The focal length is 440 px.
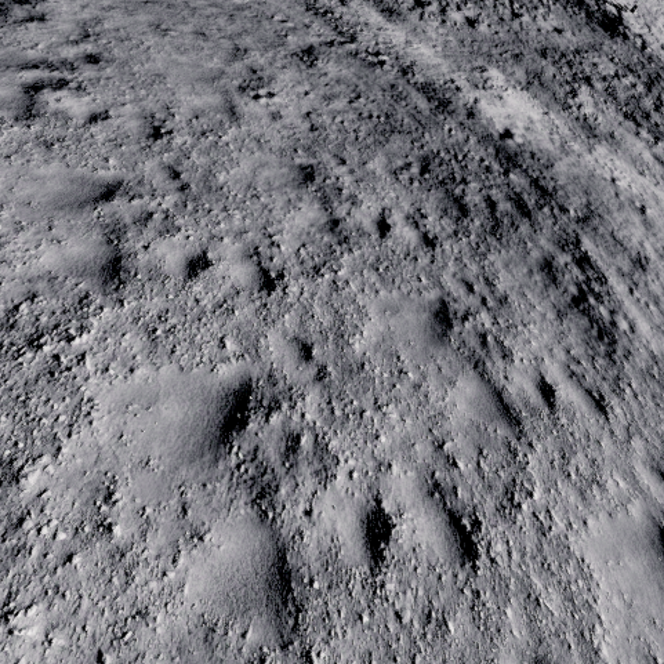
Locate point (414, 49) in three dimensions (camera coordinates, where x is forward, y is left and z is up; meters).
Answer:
(18.43, -3.54, 12.28)

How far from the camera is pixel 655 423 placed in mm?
8173

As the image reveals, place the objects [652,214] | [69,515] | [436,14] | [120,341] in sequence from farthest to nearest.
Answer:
[436,14] > [652,214] > [120,341] > [69,515]

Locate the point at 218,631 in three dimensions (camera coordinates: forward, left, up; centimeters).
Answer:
(370, 93, -238)

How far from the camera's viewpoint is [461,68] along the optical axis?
19.1 metres

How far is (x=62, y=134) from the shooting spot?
22.6ft

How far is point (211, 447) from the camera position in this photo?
462 centimetres

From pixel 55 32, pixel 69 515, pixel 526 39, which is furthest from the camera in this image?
pixel 526 39

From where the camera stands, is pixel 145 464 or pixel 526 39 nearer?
pixel 145 464

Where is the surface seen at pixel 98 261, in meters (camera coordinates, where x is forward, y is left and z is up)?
(5.53, 3.09, 0.94)

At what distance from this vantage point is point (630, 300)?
10.8m

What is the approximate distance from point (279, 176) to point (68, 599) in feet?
24.3

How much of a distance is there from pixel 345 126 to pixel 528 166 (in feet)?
21.1

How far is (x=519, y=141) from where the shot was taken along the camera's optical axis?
15377 mm

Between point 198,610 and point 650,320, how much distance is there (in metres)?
11.0

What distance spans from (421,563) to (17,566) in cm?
364

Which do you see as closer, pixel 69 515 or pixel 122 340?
pixel 69 515

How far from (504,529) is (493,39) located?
26.2 meters

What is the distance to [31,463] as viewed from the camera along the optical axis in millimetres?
3830

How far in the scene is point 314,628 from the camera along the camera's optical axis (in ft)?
13.2

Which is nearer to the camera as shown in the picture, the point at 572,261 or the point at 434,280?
the point at 434,280

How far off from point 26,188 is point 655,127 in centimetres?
2863

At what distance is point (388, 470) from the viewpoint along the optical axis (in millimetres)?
5342
